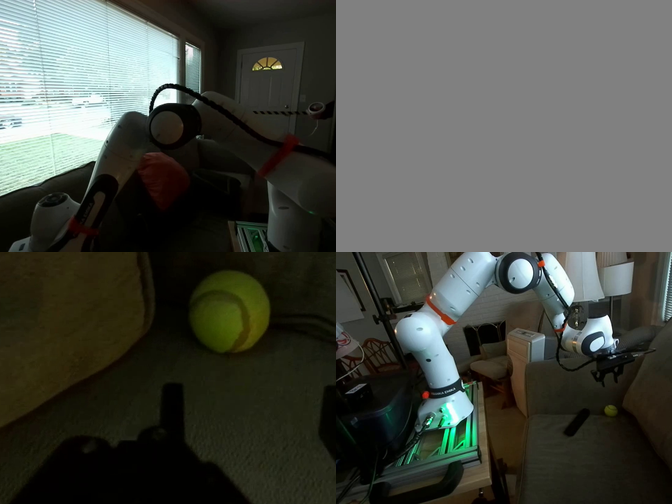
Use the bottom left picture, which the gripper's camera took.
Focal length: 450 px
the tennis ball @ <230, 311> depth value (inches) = 13
